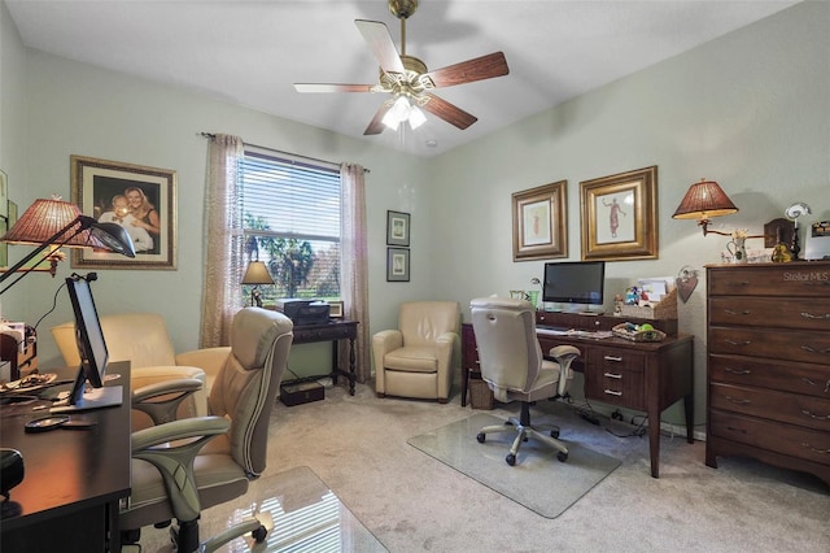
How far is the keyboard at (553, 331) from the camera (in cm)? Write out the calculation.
Opposite edges: (535, 328), (569, 332)
Physical span ≈ 26.6 cm
Apparent span = √((569 − 535)² + (332 − 328)²) = 34 px
Focal length ≈ 360 px
Distance from the camera = focal length × physical span ÷ apparent span = 360 × 26.6 ÷ 34 = 281.6 cm
